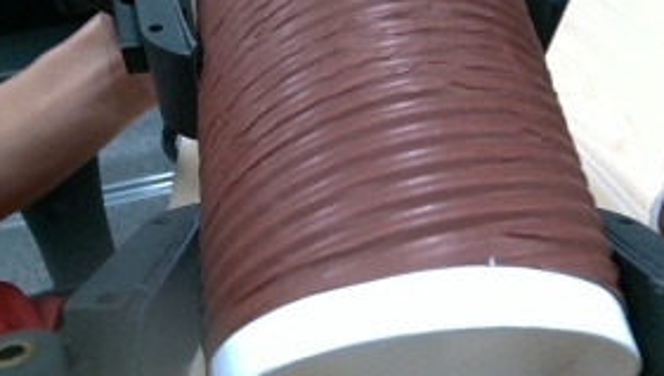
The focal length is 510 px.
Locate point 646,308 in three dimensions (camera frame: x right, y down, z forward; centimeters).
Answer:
(4.6, 1.7, 7.2)

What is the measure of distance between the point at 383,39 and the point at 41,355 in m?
0.059

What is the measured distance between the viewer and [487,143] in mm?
65

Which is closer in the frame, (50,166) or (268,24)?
(268,24)

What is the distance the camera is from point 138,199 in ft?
4.591

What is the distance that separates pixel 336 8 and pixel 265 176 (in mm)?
26

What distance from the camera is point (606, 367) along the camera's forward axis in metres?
0.068

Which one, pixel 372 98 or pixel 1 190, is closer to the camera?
pixel 372 98

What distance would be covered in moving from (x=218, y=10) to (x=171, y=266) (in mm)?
43

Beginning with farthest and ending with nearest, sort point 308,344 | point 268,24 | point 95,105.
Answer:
point 95,105
point 268,24
point 308,344

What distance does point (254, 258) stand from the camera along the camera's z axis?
6.5 centimetres

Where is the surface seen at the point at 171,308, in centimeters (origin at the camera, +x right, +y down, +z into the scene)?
(-2.3, 1.7, 7.4)

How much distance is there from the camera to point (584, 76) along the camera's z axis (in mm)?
322

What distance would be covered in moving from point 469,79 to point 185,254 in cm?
4.9

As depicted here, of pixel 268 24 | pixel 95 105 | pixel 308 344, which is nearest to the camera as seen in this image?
pixel 308 344

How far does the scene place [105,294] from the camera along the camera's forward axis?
6.7cm

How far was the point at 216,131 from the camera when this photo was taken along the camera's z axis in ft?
0.259

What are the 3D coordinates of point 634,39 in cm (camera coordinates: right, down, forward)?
(20.7, -10.2, 34.8)

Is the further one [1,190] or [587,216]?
[1,190]

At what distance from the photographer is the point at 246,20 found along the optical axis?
0.080m

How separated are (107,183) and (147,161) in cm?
12.8

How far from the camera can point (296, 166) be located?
0.066m
